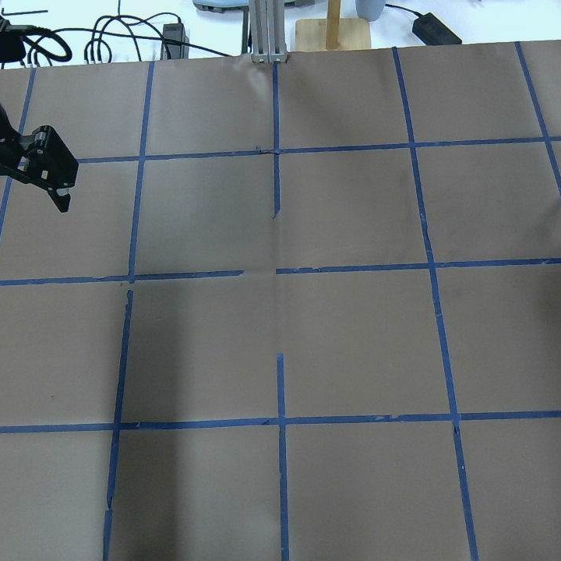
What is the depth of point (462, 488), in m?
0.736
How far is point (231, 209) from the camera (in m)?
0.941
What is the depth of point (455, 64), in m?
1.041
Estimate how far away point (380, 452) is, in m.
0.762
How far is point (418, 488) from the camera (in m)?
0.741
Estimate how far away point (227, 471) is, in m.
0.761
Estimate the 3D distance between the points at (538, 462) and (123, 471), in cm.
57.4
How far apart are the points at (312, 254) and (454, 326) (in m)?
0.248
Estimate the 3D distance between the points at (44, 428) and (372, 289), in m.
0.537
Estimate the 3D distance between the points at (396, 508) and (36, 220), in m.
0.739
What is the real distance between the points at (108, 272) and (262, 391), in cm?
32.6
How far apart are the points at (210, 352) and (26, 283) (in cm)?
33.8
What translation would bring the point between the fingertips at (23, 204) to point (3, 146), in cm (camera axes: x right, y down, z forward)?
2.5, -3.9, -9.6
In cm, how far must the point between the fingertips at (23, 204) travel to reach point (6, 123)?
12.2
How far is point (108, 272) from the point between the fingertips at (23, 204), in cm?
32.6
